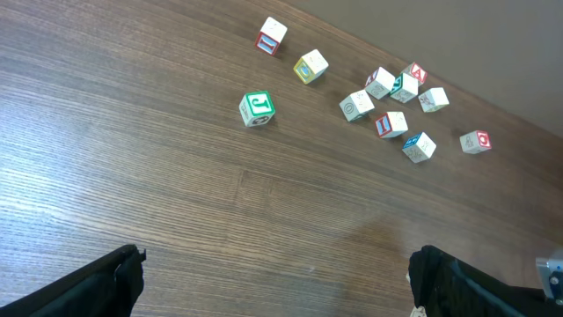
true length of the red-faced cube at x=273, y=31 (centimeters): 4.0
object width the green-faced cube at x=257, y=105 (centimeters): 3.9
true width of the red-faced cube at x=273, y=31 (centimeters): 2.8
